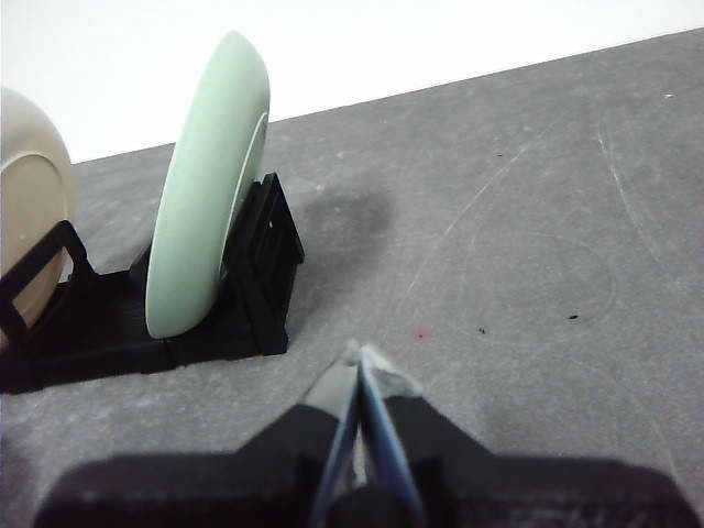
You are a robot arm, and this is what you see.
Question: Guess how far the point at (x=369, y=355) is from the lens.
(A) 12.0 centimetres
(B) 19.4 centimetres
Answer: (A)

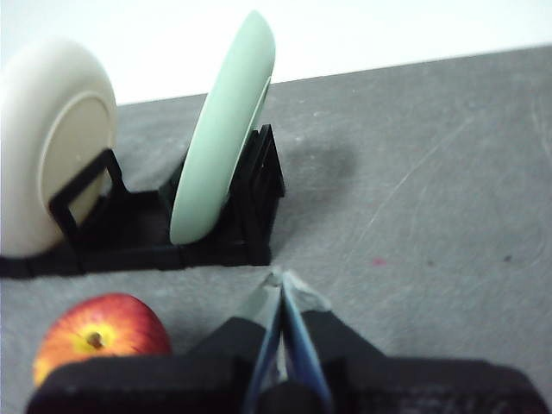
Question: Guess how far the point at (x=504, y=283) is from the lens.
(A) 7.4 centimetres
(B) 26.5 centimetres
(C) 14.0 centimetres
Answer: (B)

